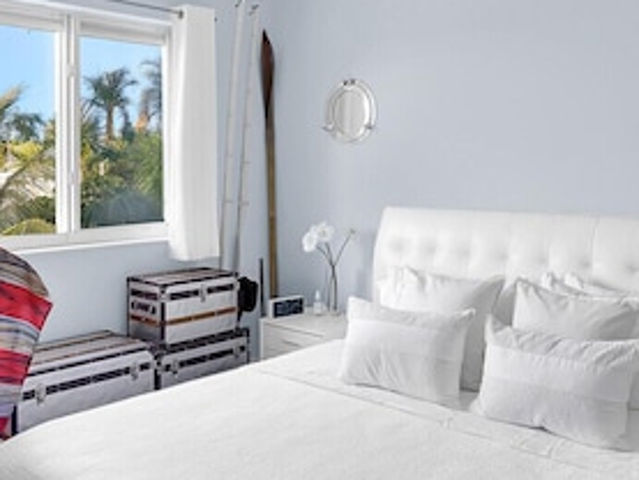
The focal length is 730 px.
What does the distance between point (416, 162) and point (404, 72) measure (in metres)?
0.48

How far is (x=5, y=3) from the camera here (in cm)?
349

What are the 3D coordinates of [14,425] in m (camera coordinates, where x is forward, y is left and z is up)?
(3.23, 1.26, -0.76)

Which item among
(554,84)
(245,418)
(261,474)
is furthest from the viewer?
(554,84)

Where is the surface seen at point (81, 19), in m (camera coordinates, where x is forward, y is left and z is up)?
(3.76, 1.22, 1.14)

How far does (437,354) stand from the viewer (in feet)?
8.71

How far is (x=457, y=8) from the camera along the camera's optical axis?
3535 millimetres

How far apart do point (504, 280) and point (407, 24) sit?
60.7 inches

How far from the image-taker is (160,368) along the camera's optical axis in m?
3.74

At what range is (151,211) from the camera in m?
4.20

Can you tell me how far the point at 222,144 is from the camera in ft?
14.2

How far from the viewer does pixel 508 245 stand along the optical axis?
128 inches

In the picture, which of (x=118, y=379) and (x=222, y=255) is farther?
(x=222, y=255)

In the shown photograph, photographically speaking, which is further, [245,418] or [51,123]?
[51,123]

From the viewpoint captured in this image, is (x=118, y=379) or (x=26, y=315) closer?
(x=26, y=315)

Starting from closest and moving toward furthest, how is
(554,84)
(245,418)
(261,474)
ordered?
(261,474) < (245,418) < (554,84)

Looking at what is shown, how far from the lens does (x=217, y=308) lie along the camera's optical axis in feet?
13.3

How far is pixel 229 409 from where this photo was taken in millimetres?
2553

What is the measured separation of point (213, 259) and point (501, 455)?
2.51 meters

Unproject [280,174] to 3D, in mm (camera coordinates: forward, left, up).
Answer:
(4527, 235, 417)

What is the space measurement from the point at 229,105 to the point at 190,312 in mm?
1247

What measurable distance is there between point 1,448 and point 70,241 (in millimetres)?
1598

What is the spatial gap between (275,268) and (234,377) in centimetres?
168
